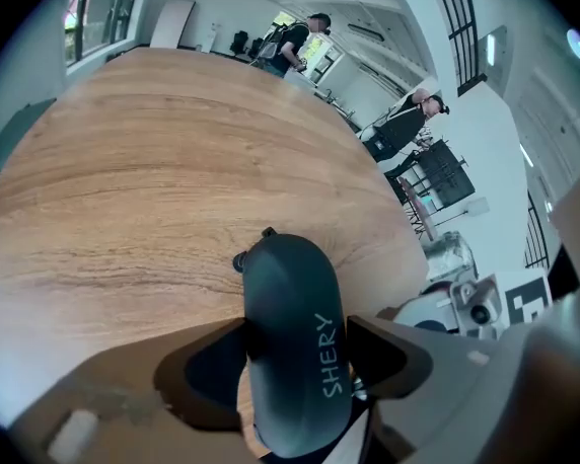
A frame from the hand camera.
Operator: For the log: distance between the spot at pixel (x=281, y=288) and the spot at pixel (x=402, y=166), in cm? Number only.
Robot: 290.8
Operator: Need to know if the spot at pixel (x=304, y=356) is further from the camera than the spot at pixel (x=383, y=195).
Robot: no
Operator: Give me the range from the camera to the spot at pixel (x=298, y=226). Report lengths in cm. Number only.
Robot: 18.4
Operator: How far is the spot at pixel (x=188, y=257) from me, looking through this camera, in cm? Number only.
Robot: 10.8
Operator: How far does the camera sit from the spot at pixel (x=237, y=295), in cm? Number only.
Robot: 11.5
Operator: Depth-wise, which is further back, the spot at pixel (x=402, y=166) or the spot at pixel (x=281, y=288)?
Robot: spot at pixel (x=402, y=166)
